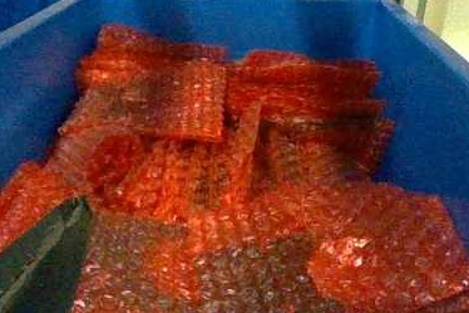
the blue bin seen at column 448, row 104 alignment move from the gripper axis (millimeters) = 125 to the right / 102 down
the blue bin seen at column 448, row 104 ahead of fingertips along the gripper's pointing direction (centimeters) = 21.3
